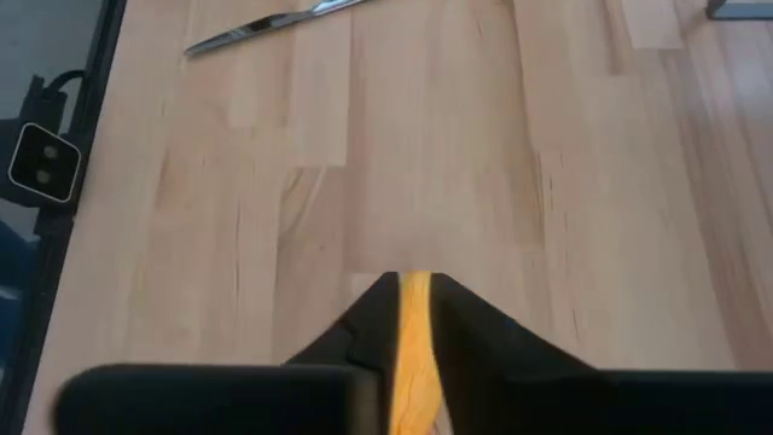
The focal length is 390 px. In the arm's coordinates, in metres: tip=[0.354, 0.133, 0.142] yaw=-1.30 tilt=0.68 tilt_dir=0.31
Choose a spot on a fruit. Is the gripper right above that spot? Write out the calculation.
Fruit: at (414, 351)
Where the gripper would land: (409, 316)
Error right in the image ≈ 0.002 m
Error up in the image ≈ -0.017 m
Image right, in the arm's axes = (cos(yaw), sin(yaw)) = (cos(-1.30), sin(-1.30)) = (0.267, -0.964)
Image up, in the arm's axes = (-sin(yaw), cos(yaw)) = (0.964, 0.267)
Move = error right × image right + error up × image up = 0.002 × (0.267, -0.964) + (-0.017) × (0.964, 0.267) = (-0.016, -0.006) m
Target = tip + move = (0.354, 0.133) + (-0.016, -0.006) = (0.338, 0.127) m
Length of the move = √((-0.016)² + (-0.006)²) = 0.017 m
Lined up (within 0.02 m)? 0.017 < 0.02, so yes
